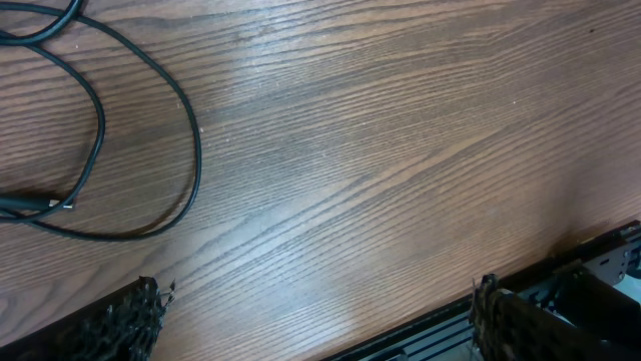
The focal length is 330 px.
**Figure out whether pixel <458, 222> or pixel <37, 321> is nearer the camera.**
pixel <37, 321>

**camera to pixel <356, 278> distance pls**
338 millimetres

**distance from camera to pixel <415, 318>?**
390 millimetres

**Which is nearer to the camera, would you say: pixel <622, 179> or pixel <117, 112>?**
pixel <117, 112>

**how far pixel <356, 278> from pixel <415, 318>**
113 millimetres

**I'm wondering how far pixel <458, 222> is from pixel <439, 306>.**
117 millimetres

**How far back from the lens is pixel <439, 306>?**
395 millimetres

